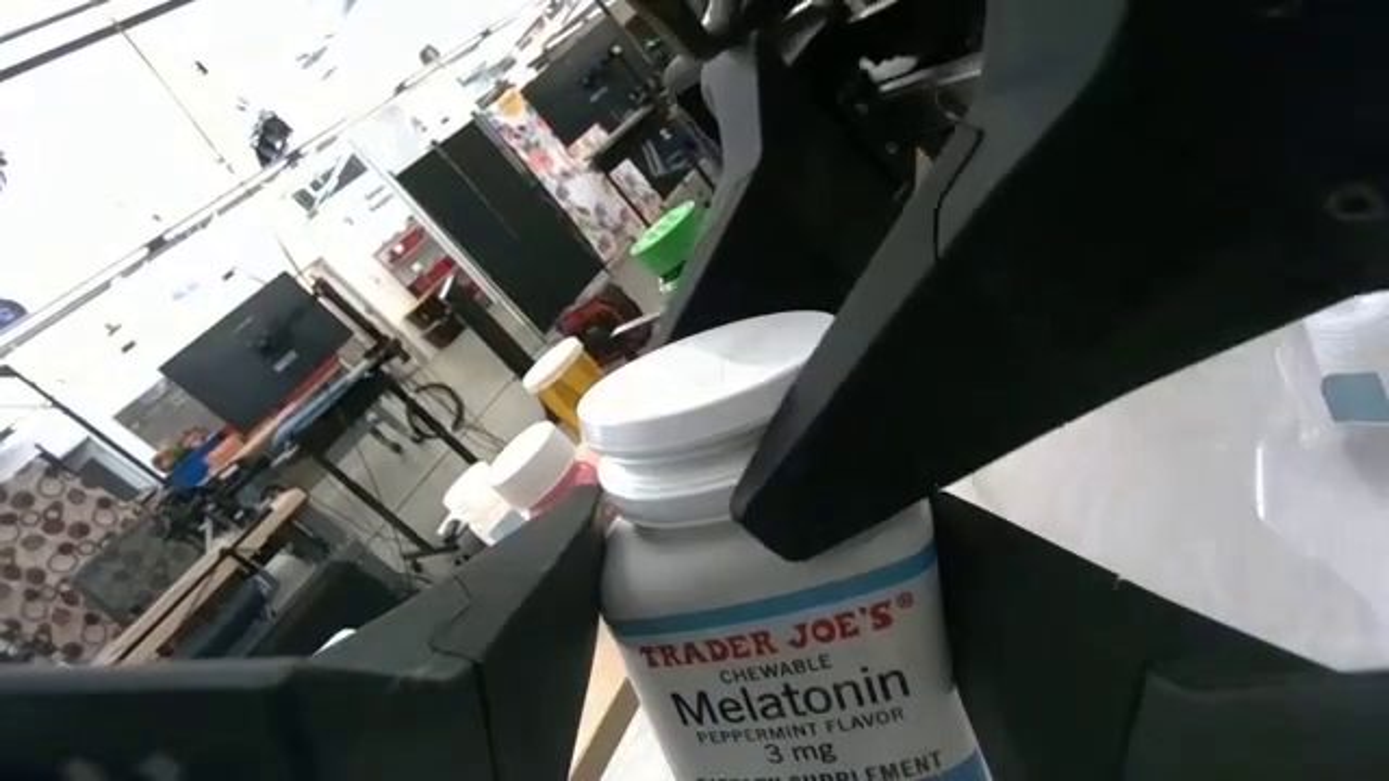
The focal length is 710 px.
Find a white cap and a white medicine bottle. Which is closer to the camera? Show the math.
White cap: at (532, 465), depth ≈ 29.5 cm
White medicine bottle: at (784, 651), depth ≈ 8.7 cm
Depths: 8.7 < 29.5
Closer: white medicine bottle
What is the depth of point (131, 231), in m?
3.690
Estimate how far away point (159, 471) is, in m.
3.342
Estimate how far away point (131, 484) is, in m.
3.311
